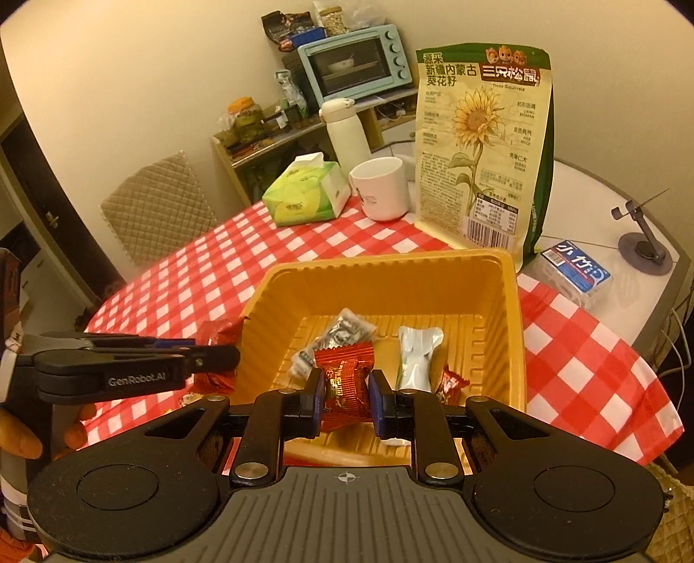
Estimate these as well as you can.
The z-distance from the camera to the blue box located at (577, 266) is 28.8 centimetres.
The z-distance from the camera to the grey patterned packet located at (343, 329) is 33.6 centimetres.
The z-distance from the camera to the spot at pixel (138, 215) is 112.1 centimetres.
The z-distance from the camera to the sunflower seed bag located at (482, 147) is 32.3 centimetres.
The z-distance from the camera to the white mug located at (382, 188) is 46.9 centimetres.
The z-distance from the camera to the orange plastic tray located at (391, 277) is 34.1 centimetres.
